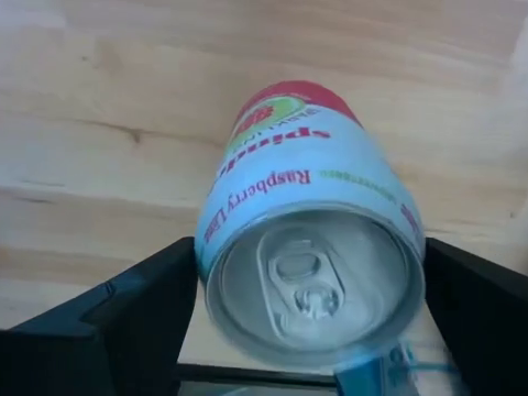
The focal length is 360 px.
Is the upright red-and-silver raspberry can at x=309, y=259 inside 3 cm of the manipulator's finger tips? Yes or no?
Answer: yes
